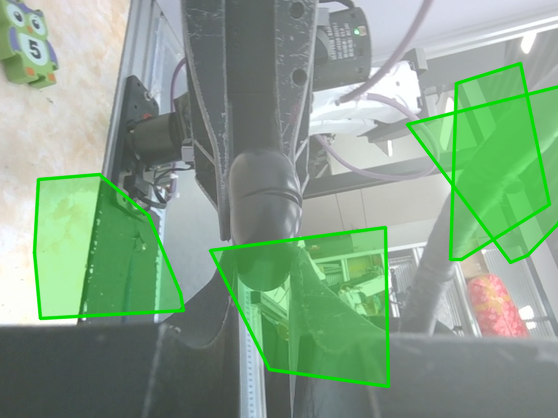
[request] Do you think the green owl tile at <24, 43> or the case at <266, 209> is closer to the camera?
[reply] Measured from the camera, the closer of the green owl tile at <24, 43> and the case at <266, 209> is the case.
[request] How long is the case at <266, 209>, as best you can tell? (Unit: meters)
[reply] The physical length of the case at <266, 209> comes to roughly 0.049 meters.
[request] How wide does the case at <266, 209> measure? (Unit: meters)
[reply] A gripper closing on the case at <266, 209> needs an opening of about 0.023 meters.
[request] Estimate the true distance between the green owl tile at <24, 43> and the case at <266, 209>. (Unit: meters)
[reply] Measured point to point, the green owl tile at <24, 43> and the case at <266, 209> are 0.322 meters apart.
